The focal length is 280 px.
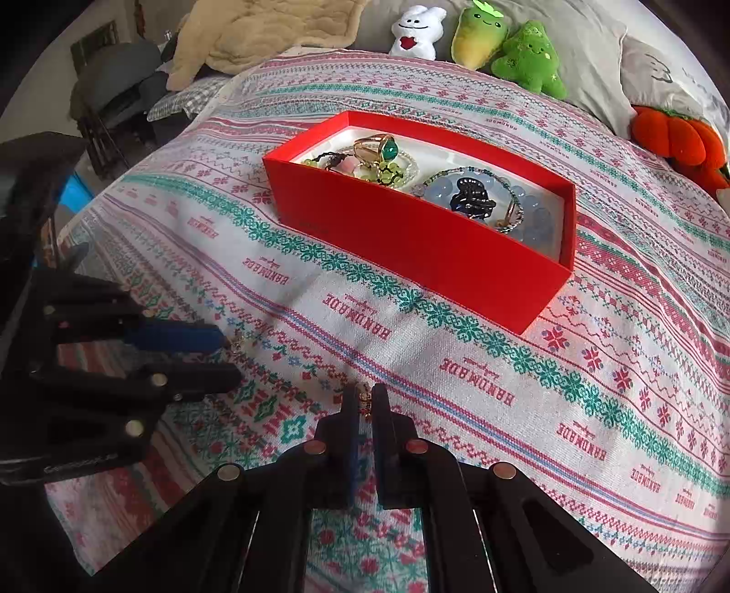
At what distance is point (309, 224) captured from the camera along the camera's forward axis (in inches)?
6.67

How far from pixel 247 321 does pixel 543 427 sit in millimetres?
166

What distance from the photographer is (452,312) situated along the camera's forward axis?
14.4 centimetres

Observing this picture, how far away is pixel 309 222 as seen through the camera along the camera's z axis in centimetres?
16.7

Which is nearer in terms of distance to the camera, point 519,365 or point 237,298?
point 519,365

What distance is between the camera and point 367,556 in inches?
3.22

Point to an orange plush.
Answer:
[680,136]

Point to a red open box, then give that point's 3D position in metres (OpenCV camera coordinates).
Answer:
(424,241), at (0.027, -0.037, 0.127)

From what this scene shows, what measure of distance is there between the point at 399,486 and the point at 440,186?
14.4 cm

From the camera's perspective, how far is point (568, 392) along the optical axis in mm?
115

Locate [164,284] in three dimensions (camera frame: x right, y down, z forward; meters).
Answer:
(-0.142, -0.025, 0.160)

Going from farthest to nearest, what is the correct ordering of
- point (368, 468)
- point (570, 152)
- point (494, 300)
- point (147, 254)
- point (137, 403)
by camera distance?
point (570, 152)
point (147, 254)
point (494, 300)
point (368, 468)
point (137, 403)

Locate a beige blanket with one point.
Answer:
(256, 36)

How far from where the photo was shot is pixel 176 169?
0.704ft

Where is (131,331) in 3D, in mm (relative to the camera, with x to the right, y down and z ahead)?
(-118, 6, 105)

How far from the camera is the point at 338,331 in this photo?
14.3 cm

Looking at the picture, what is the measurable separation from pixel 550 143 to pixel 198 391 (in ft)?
1.306

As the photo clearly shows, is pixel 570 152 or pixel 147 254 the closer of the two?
pixel 147 254

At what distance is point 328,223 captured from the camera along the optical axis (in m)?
0.157

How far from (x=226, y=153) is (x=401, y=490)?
0.300 m
